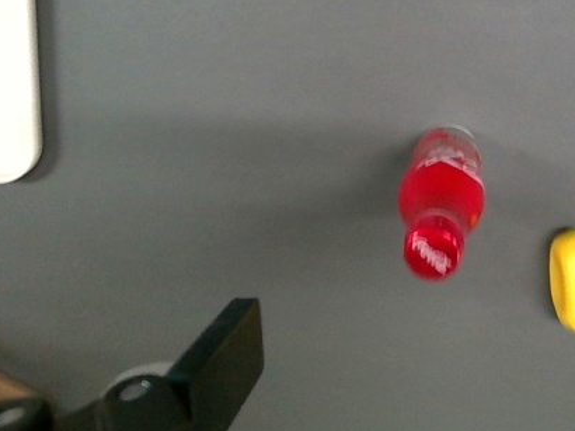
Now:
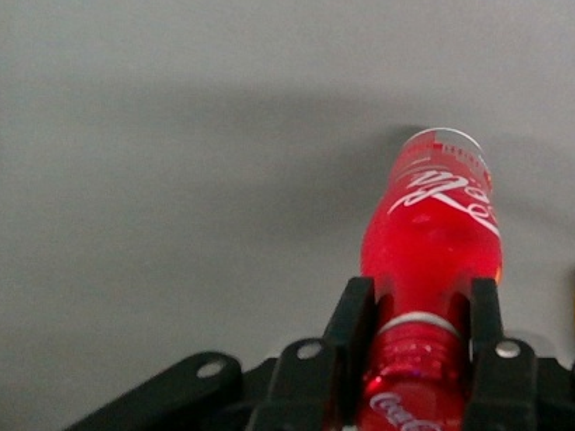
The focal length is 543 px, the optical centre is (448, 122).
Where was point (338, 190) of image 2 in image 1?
[348, 173]
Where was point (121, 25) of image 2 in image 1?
[168, 39]
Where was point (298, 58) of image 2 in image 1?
[314, 63]
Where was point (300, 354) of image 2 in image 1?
on the gripper
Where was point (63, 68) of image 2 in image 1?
[119, 74]
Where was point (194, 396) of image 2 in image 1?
on the gripper
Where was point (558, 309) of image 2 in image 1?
[535, 272]
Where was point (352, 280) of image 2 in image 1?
on the gripper
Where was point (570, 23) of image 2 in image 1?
[536, 31]
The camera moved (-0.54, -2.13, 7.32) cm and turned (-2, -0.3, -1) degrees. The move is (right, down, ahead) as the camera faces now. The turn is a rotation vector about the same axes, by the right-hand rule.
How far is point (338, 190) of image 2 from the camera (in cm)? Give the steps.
Same point in image 1: (348, 173)
Lens distortion: small
With the camera's turn undone = (348, 173) rotated by (2, 0.3, 1) degrees = (350, 152)
Disparity in y = 152 − 190 = -38 px
Pixels from centre = 152 − 122 = 30 px
Depth = (focal length × move down − pixels from centre × move ahead) / disparity = (543 × (-2.13) − 30 × 7.32) / (-38) = (-1156.59 − 219.6) / (-38) = -1376.19 / (-38) = 36.2 cm
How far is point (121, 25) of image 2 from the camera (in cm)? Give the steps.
Same point in image 1: (168, 39)
Lens distortion: small
With the camera's turn undone = (168, 39) rotated by (2, 0.3, 1) degrees = (172, 15)
Disparity in x = 172 − 121 = 51 px
Pixels from centre = 172 − 448 = -276 px
Depth = (focal length × move right − pixels from centre × move ahead) / disparity = (543 × (-0.54) − (-276) × 7.32) / 51 = (-293.22 − (-2020.32)) / 51 = 1727.1 / 51 = 33.9 cm
